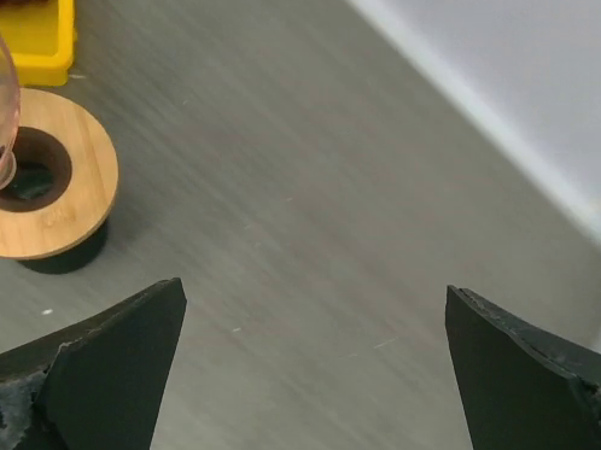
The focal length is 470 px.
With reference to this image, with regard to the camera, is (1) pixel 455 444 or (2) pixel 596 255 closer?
(1) pixel 455 444

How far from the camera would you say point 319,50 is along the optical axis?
58.8cm

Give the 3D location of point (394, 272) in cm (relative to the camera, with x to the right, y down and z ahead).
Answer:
(10.8, 5.4, 54.0)

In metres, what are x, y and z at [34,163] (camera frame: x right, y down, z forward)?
(-0.186, -0.043, 0.338)

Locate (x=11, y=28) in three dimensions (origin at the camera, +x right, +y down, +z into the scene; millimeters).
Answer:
(-289, -197, 488)

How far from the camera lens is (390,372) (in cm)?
50.9

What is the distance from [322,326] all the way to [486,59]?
39.1cm

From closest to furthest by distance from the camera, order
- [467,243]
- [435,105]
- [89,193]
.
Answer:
[89,193] < [467,243] < [435,105]

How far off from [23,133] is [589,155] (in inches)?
24.30

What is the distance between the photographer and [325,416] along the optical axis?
0.478 m

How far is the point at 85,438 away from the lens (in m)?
0.091

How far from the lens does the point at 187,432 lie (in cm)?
44.0

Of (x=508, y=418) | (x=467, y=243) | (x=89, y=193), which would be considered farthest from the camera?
(x=467, y=243)

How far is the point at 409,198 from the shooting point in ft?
1.869

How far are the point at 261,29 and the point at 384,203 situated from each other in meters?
0.255

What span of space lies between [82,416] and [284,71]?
52.5cm

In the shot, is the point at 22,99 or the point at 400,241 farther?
the point at 400,241

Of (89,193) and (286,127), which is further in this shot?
(286,127)

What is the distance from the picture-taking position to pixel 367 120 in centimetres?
58.1

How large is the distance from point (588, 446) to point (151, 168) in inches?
18.81

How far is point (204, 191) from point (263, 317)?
14.6cm

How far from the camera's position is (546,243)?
0.611m

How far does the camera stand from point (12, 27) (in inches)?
19.23
